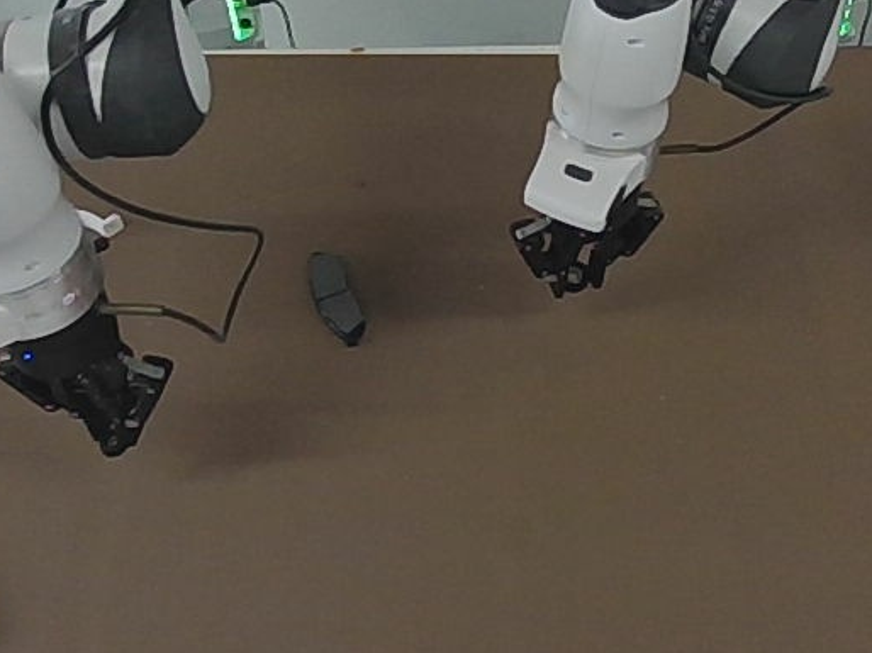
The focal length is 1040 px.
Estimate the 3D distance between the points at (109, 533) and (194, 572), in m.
0.085
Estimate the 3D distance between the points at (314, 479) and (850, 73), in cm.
77.2
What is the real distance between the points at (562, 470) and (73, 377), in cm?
42.7
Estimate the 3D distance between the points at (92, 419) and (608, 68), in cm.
45.2
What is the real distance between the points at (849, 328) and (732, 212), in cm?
17.5
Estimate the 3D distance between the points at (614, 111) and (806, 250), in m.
0.415
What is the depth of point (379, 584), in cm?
87.3
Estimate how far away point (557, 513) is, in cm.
91.1
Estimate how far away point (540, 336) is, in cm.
101.8
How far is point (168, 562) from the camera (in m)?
0.879
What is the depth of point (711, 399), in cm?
98.3
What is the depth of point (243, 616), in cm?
85.6
